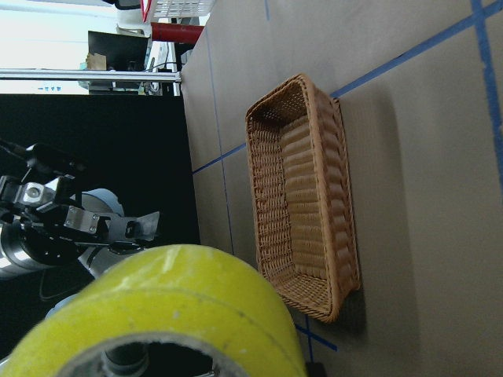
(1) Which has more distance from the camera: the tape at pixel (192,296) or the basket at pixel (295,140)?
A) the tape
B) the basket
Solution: B
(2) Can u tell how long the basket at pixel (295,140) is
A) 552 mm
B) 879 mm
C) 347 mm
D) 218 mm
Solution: C
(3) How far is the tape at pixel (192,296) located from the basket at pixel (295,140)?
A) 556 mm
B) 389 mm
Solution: A
